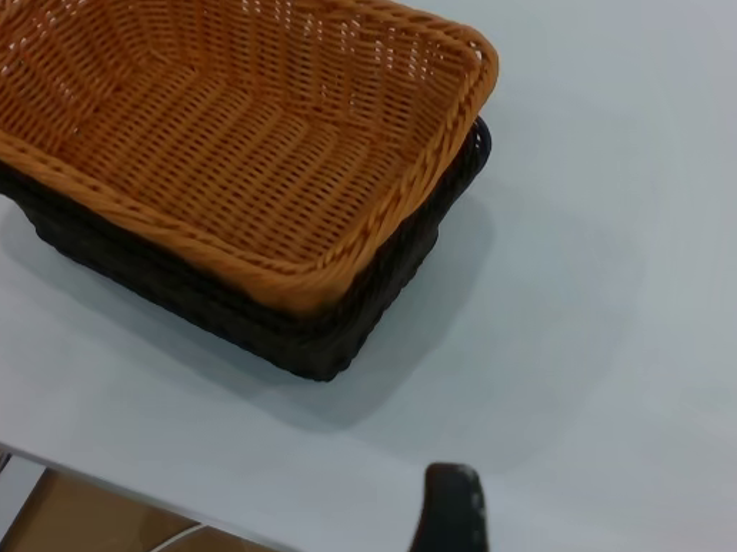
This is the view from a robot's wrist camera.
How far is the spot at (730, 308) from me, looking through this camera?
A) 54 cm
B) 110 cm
A

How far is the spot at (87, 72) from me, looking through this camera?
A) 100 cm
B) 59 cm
B

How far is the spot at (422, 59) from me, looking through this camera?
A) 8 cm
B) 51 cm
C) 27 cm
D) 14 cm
B

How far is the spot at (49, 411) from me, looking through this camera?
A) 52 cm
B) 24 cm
A

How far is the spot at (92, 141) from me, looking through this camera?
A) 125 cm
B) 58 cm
B

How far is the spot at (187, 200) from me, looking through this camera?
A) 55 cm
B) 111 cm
A

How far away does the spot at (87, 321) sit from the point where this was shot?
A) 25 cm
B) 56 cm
B

